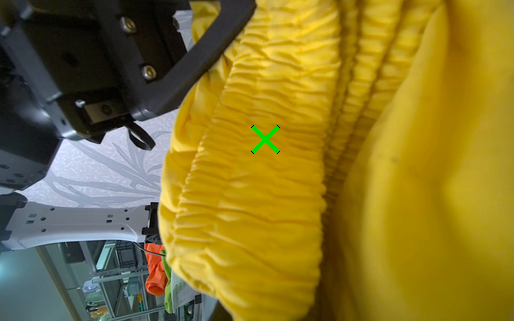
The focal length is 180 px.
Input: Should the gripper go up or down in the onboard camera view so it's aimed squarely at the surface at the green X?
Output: Up
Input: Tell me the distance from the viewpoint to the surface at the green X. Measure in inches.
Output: 2.5 inches
